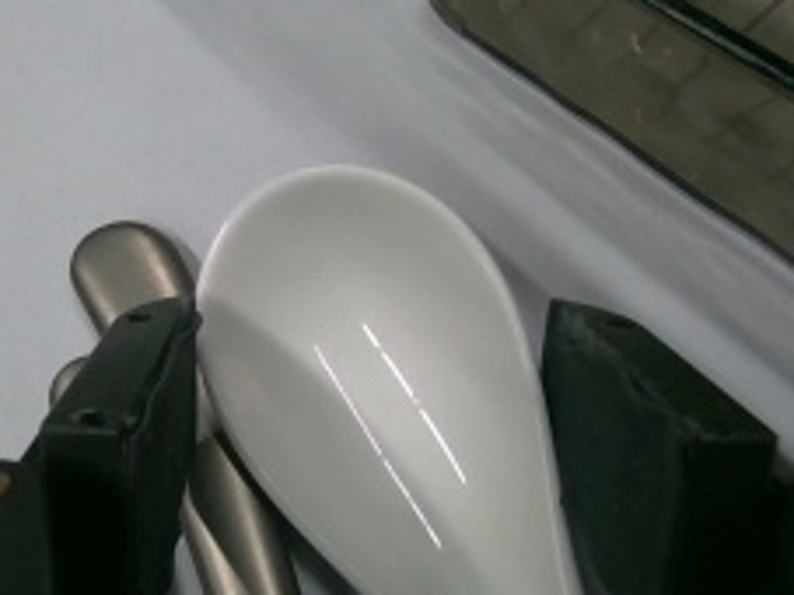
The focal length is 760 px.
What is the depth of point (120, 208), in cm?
13.6
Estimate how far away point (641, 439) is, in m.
0.070
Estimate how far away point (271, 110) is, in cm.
13.9
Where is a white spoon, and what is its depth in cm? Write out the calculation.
Pixel: (393, 418)
Opposite edges: (266, 496), (543, 420)
Apparent size = sqrt((543 - 266)^2 + (496 - 420)^2) = 287 px
True size ≈ 3.3 cm
Distance from the camera = focal length * true size / apparent size = 760 * 3.3 / 287 = 8.7 cm
